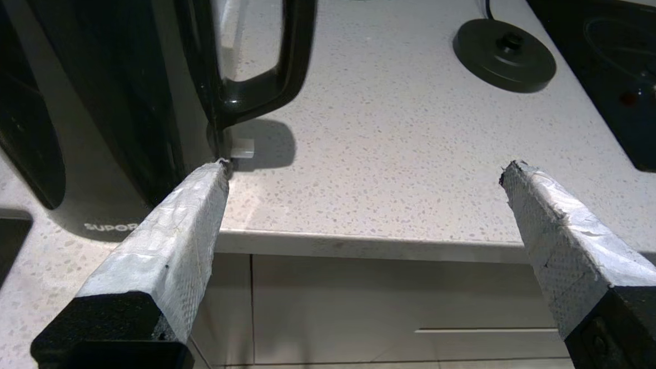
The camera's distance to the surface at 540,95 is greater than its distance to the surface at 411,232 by 15.6 centimetres.
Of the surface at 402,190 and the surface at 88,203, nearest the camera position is the surface at 88,203.
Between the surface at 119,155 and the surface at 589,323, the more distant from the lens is the surface at 119,155.
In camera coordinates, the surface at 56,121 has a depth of 18.2 centimetres.
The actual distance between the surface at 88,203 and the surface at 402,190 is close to 24.9 centimetres.
